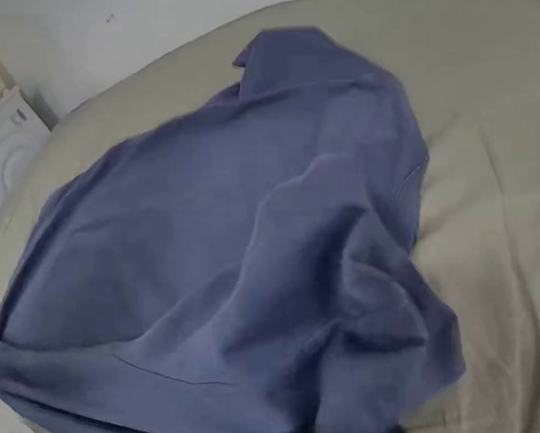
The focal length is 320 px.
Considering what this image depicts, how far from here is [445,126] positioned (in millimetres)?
212

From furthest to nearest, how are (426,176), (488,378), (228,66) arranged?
(228,66) > (426,176) > (488,378)

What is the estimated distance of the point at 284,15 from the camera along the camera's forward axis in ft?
2.356

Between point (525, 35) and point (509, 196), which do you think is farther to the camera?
point (525, 35)

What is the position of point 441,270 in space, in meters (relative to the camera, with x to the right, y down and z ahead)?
(0.089, 0.026, 0.147)

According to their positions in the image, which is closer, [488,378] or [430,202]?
[488,378]

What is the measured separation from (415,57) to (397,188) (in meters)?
0.210

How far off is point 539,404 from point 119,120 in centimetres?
76.7

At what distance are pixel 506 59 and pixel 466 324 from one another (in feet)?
0.960

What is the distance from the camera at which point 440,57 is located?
285mm

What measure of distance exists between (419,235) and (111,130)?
0.639m

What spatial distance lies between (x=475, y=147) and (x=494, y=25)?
0.282 meters

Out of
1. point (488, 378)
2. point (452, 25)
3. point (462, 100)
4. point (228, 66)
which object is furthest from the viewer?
point (228, 66)

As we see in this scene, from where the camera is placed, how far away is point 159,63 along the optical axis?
39.12 inches

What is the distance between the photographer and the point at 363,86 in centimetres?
25.7

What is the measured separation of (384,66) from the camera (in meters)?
0.308

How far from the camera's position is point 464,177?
0.578ft

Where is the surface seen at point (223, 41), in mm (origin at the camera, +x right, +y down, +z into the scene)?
(-138, -442, 745)

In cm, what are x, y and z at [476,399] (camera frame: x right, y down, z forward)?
(8.8, 7.9, 10.1)

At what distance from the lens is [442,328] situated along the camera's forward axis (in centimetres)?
12.6

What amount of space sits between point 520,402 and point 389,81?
269mm

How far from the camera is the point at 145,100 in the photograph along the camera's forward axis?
640 mm

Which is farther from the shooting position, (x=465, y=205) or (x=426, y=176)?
(x=426, y=176)
